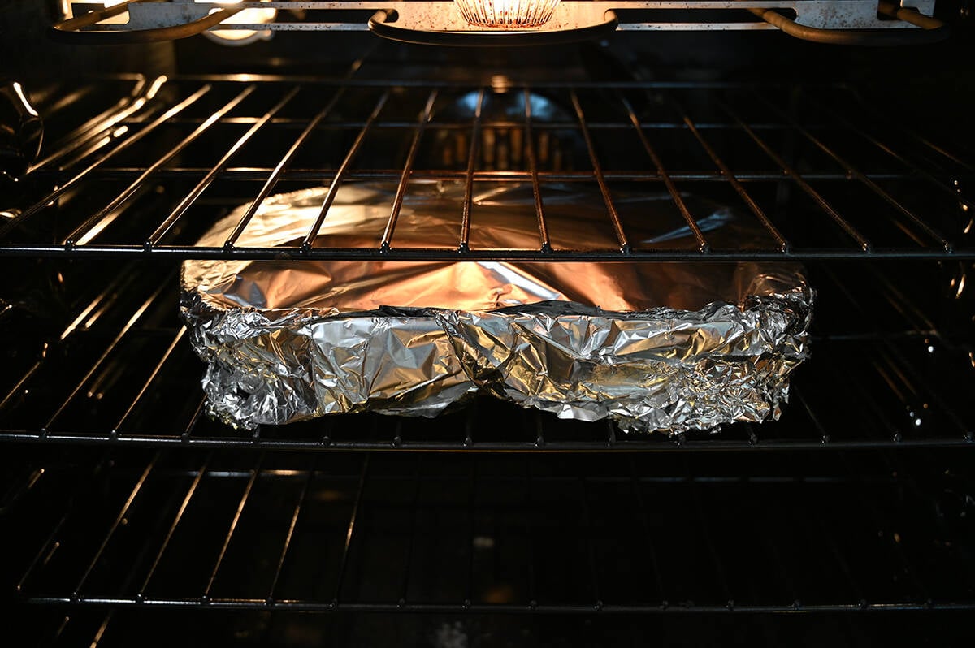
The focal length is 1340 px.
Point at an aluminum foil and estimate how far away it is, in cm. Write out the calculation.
Pixel: (498, 313)
Endpoints: (181, 308), (805, 318)
Apparent size = √((805 − 181)² + (318 − 308)²) = 624 px
Real size ≈ 37.0 cm
Depth = focal length × real size / apparent size = 1340 × 37.0 / 624 = 79.5 cm
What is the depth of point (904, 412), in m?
0.95
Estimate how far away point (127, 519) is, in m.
0.94
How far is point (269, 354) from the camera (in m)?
0.79
